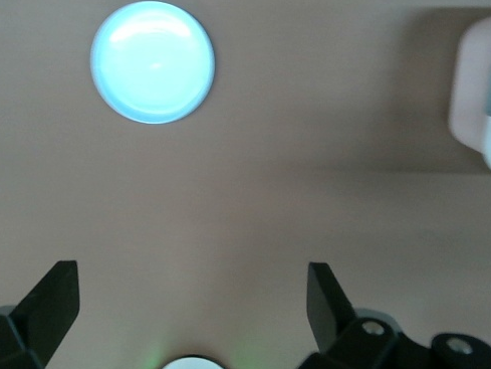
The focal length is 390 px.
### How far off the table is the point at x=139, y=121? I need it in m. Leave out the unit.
0.018

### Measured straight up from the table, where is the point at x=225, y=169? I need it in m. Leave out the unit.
0.000

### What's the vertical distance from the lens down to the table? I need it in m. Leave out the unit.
0.619

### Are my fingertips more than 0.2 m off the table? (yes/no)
yes

